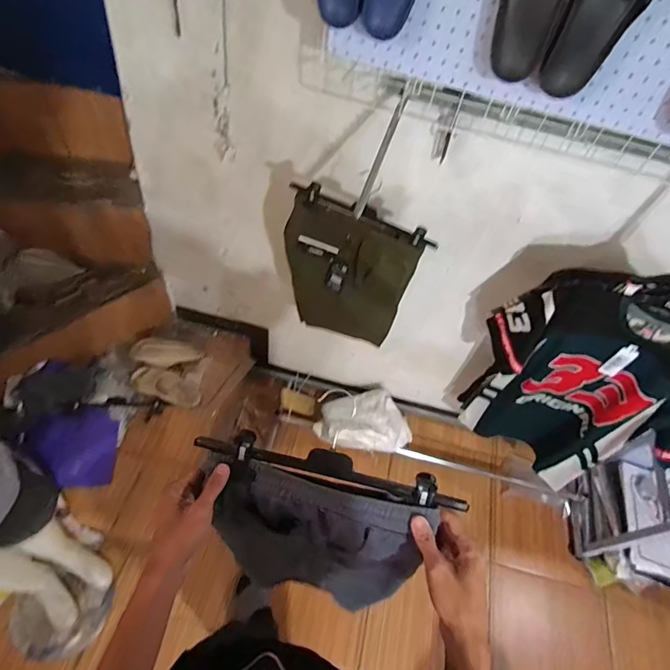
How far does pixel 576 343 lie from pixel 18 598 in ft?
5.696

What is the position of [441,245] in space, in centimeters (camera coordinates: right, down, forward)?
(30.7, -25.7, 123.8)

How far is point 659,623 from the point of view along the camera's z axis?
4.608 feet

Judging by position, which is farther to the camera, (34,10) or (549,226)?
(34,10)

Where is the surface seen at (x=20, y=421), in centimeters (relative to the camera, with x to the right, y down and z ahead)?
(-97.0, 26.7, 132.8)

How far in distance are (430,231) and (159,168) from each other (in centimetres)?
79.4

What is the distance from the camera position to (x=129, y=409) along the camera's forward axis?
140.7cm

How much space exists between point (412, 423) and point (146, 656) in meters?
1.423

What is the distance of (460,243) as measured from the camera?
4.006 feet

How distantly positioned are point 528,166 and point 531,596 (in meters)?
1.371

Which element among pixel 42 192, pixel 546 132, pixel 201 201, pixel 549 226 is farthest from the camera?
pixel 42 192

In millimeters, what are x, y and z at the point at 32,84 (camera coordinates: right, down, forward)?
(-952, -789, 1358)

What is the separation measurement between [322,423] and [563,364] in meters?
0.829

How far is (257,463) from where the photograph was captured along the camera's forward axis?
543mm

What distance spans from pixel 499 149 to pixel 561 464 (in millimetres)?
951

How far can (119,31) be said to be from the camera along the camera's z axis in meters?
0.985

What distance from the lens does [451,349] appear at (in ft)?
4.937

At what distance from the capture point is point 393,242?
3.123 ft

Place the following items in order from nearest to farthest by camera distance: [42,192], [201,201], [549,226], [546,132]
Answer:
[546,132] → [549,226] → [201,201] → [42,192]

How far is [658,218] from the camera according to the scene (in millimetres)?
1020

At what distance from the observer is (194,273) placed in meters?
1.531
